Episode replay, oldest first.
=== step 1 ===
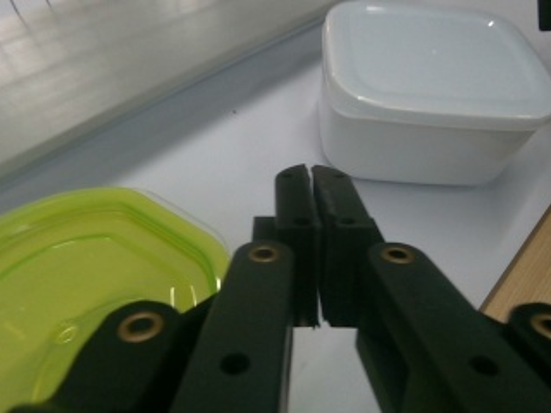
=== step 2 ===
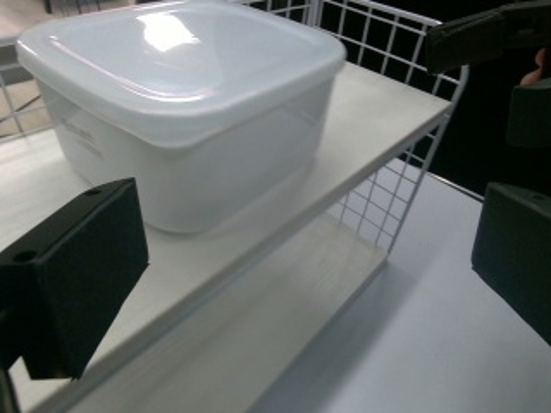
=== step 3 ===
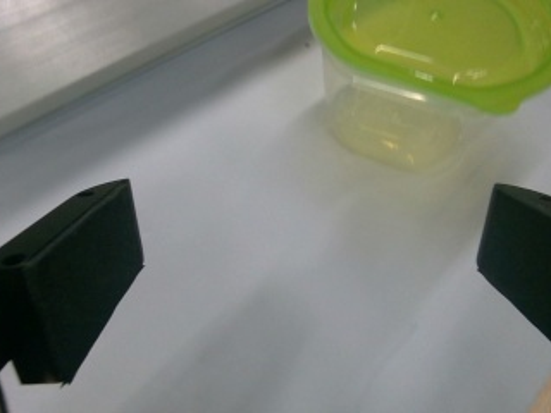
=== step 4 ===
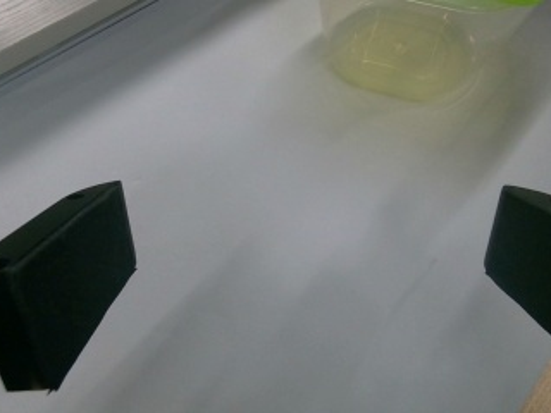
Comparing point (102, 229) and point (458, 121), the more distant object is point (458, 121).
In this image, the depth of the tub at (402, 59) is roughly 18.2 centimetres.
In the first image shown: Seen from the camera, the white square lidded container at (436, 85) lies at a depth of 19.8 centimetres.
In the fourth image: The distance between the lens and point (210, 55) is 18.5 centimetres.
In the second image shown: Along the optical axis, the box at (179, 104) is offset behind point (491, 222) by 4.2 centimetres.
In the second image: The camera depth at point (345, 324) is 36.7 centimetres.
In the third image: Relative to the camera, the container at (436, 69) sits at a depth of 13.5 centimetres.
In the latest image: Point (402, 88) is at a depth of 17.2 centimetres.
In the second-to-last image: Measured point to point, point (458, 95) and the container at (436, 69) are 1.8 centimetres apart.
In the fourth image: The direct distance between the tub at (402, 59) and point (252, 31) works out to 7.8 centimetres.
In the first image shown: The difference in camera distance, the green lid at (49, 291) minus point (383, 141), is -4.4 centimetres.
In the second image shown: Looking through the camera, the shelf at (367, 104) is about 27.7 centimetres away.
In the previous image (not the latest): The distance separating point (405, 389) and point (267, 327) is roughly 5.4 centimetres.
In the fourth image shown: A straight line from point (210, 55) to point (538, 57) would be 16.3 centimetres long.
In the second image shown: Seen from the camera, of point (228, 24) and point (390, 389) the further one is point (390, 389).
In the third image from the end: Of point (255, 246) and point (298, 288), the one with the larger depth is point (298, 288).
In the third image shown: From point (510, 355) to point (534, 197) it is 8.6 centimetres.
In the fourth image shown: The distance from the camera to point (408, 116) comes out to 16.4 centimetres.
